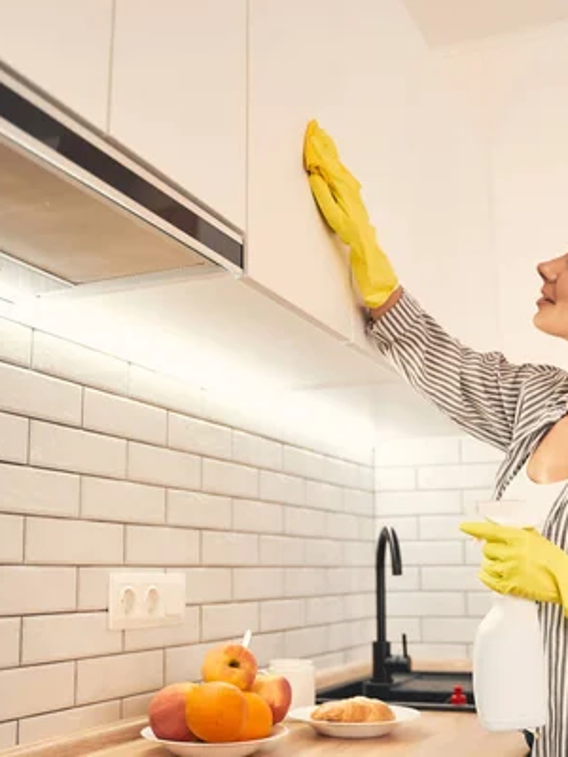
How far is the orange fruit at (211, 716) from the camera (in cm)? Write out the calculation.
Opposite edges: (215, 682), (215, 743)
Physical size ≈ 9.3 cm
Size in pixels = 743 - 682 = 61 px
Focal length ≈ 990 px
Depth = focal length · physical size / size in pixels = 990 · 9.3 / 61 = 150.9 cm
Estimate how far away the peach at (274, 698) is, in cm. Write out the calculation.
Opposite edges: (273, 673), (273, 723)
Physical size ≈ 8.4 cm
Size in pixels = 723 - 673 = 50 px
Depth = focal length · physical size / size in pixels = 990 · 8.4 / 50 = 166.3 cm
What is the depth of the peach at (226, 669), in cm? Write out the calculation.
Opposite edges: (201, 666), (257, 666)
Physical size ≈ 9.6 cm
Size in pixels = 257 - 201 = 56 px
Depth = focal length · physical size / size in pixels = 990 · 9.6 / 56 = 169.7 cm
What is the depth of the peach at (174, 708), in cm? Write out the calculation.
Opposite edges: (173, 684), (173, 741)
Physical size ≈ 8.9 cm
Size in pixels = 741 - 684 = 57 px
Depth = focal length · physical size / size in pixels = 990 · 8.9 / 57 = 154.6 cm
